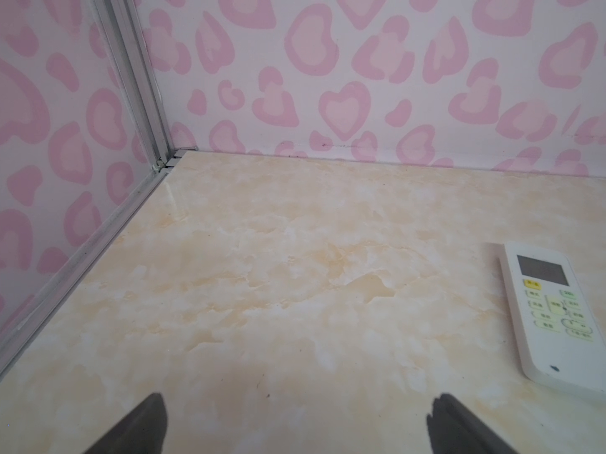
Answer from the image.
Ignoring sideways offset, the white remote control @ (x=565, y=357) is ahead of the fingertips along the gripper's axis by 79 millimeters.
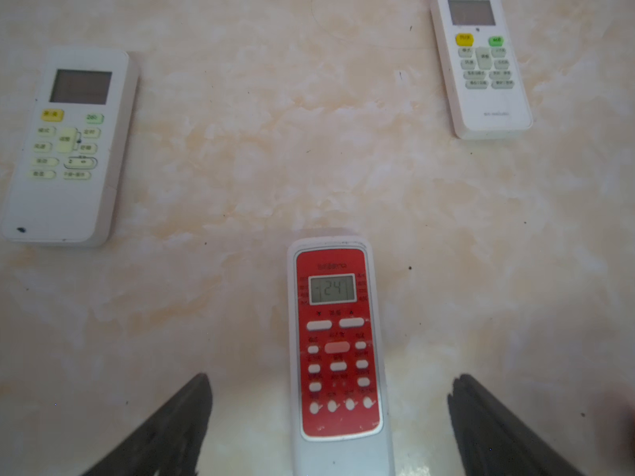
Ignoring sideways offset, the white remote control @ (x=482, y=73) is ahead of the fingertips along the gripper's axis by 167 millimeters.
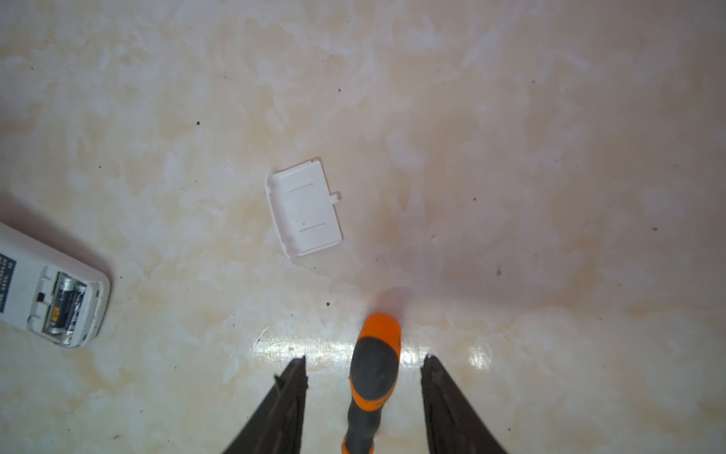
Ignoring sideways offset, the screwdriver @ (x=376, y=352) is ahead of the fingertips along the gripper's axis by 25 millimeters.
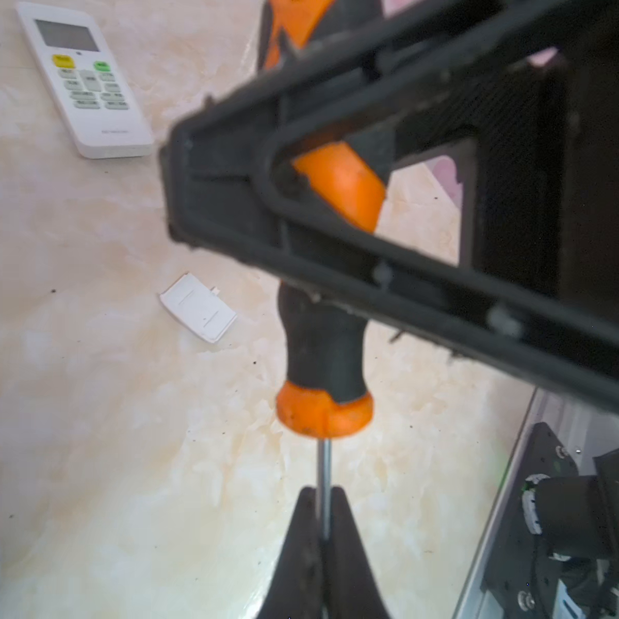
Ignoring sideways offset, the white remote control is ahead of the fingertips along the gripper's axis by 261 millimeters.
